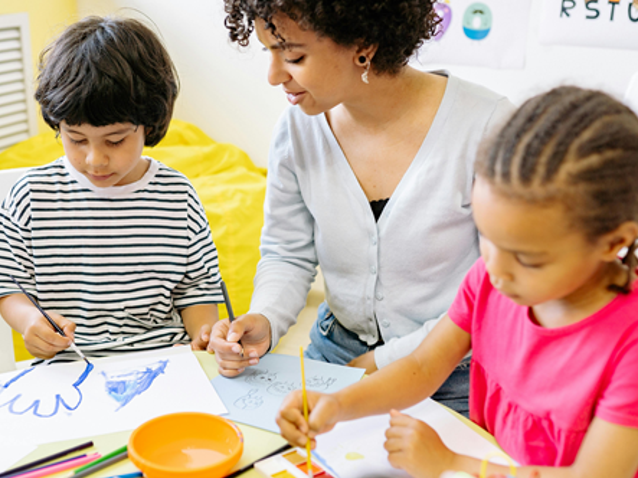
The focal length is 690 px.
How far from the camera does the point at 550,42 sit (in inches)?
88.5

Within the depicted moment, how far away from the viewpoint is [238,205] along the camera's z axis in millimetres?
2313

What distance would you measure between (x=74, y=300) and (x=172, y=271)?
172mm

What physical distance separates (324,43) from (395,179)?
26 cm

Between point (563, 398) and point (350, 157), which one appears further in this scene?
point (350, 157)

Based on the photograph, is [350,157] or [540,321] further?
[350,157]

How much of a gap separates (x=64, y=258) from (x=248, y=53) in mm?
1648

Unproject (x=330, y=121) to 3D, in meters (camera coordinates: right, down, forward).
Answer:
(0.02, -0.21, 1.24)

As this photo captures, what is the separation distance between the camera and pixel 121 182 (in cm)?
119

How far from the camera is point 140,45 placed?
3.73 ft

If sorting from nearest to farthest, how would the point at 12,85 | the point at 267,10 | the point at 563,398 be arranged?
the point at 563,398 → the point at 267,10 → the point at 12,85

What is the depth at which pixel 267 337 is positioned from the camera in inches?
41.6

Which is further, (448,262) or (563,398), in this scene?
(448,262)

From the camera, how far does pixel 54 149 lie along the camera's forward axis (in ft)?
7.96

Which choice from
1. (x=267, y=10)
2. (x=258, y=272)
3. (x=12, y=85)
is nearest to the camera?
(x=267, y=10)

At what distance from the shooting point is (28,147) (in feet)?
7.85

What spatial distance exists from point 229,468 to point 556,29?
194cm

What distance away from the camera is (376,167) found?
1.18 m

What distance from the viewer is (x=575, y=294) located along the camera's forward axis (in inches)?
31.0

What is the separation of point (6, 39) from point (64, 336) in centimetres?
188

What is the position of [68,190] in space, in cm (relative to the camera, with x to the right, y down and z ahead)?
(-43, -8, 116)

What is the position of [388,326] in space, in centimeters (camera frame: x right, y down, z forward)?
(12, 15, 117)

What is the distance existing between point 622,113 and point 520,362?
0.31 metres
